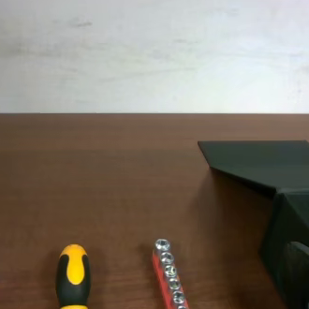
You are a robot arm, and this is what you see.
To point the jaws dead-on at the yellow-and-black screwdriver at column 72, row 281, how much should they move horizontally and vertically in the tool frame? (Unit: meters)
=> left by 0.055, down by 0.136
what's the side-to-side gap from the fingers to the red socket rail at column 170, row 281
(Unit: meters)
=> right by 0.028
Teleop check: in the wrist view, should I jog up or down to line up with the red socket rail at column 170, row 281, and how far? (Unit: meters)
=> down by 0.145
